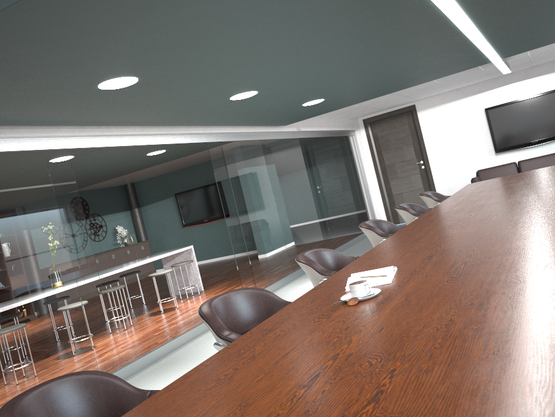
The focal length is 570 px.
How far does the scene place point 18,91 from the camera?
3.13 meters

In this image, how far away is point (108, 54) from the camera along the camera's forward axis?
2885 millimetres

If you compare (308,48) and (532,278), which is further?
(308,48)

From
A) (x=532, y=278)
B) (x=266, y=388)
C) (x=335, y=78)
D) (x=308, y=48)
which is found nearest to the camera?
(x=266, y=388)

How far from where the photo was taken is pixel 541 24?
16.5 feet

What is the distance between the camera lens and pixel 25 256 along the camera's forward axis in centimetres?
393

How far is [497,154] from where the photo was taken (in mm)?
9994

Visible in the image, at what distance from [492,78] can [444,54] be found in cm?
504

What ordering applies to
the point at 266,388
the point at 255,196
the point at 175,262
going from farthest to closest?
1. the point at 175,262
2. the point at 255,196
3. the point at 266,388

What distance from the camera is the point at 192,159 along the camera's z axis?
11454 mm

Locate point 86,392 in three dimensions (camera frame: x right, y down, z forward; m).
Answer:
(-0.57, 0.54, 1.69)

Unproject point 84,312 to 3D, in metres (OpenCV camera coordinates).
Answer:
(-1.46, 0.79, 4.31)

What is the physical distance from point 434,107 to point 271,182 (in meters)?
4.41

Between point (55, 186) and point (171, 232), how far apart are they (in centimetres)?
908

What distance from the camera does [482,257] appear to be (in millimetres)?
2199

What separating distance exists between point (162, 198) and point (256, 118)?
734 cm

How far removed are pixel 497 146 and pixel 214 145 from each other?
18.8ft

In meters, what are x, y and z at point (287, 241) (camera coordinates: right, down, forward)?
(0.13, 0.43, 7.51)

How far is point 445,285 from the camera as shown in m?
1.89

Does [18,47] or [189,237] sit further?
[189,237]

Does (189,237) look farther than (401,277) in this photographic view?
Yes

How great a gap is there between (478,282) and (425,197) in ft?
14.8

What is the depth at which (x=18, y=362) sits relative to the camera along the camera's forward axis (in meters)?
3.74
